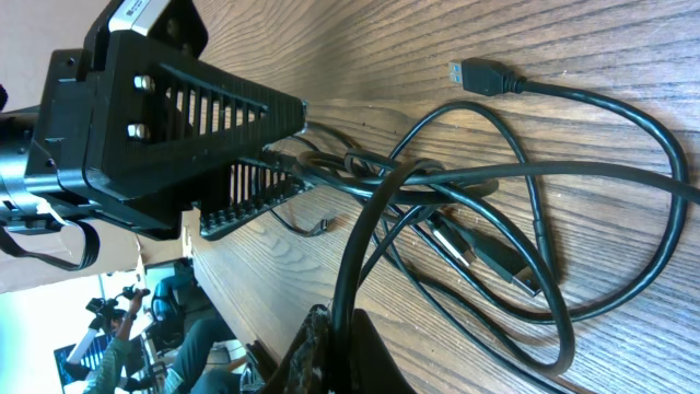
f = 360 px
the surface at [457, 329] depth value - 0.226 meters
the surface at [261, 193] distance from lens - 0.213 meters
the surface at [317, 188] distance from lens - 0.345 meters
distance camera to the surface at [153, 243] - 0.834 meters
range to the surface at [558, 119] - 0.163 meters
the surface at [48, 321]-the surface at [238, 325] closer to camera - the surface at [238, 325]
